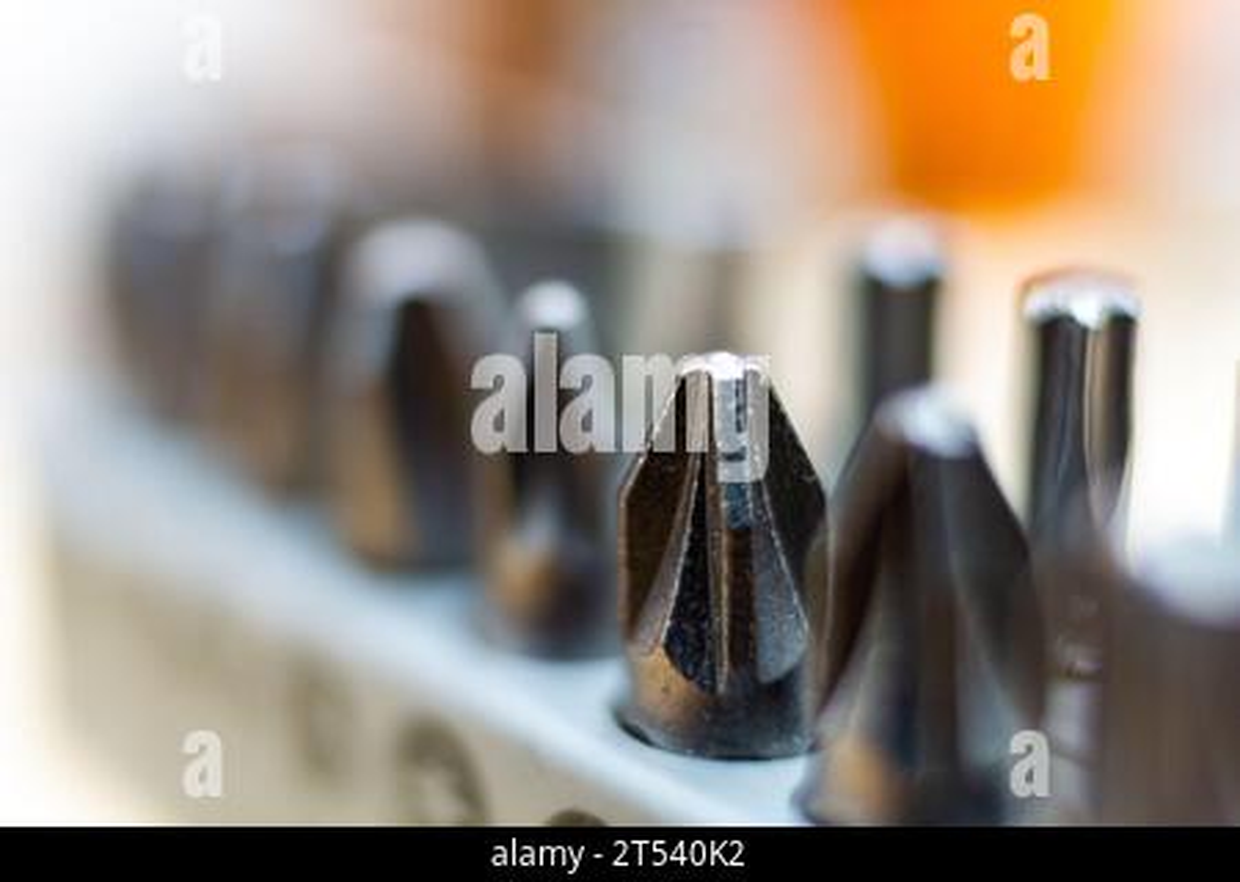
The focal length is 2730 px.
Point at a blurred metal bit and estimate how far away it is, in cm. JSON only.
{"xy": [921, 627], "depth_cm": 7.8}
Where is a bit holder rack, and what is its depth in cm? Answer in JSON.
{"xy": [326, 665], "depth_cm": 10.0}
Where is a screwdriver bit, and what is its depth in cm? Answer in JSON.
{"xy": [1076, 491], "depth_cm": 8.5}
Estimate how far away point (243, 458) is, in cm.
11.8
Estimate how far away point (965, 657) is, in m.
0.08
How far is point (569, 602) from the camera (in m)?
0.09
